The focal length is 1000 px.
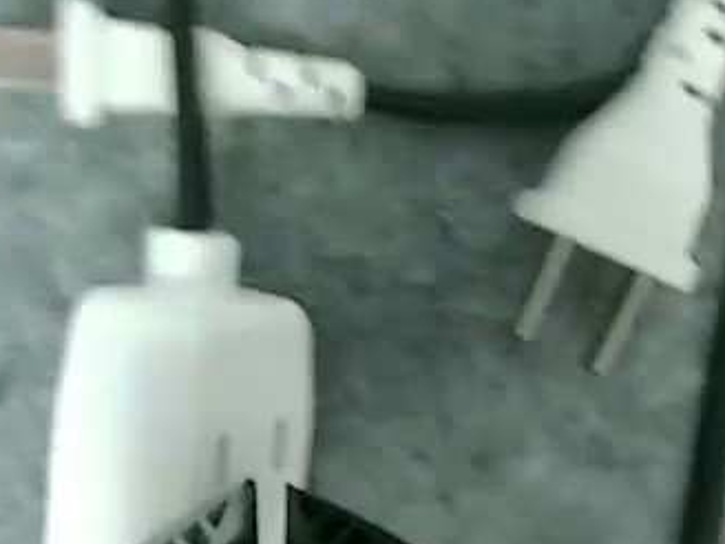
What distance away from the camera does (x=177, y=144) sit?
13.2 cm

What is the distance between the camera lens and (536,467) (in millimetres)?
147

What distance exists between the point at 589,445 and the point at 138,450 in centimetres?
6.7

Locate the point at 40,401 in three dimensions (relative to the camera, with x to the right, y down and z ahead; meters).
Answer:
(-0.046, 0.019, 0.143)

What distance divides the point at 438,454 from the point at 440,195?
0.125ft

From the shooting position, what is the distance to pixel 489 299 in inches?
5.74

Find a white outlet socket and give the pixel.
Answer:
[177, 430]

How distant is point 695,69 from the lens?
5.21 inches

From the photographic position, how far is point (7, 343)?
5.62 inches

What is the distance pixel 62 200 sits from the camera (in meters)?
0.142

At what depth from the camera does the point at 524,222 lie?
14.5 centimetres

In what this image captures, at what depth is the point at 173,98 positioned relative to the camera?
0.421 feet

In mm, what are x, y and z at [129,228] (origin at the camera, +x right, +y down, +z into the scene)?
(-33, -6, 143)

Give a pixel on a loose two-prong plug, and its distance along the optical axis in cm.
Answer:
[642, 164], 13.3 cm

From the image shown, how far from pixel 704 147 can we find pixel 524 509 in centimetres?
5.8

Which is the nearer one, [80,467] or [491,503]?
[80,467]

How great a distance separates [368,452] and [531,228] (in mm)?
41
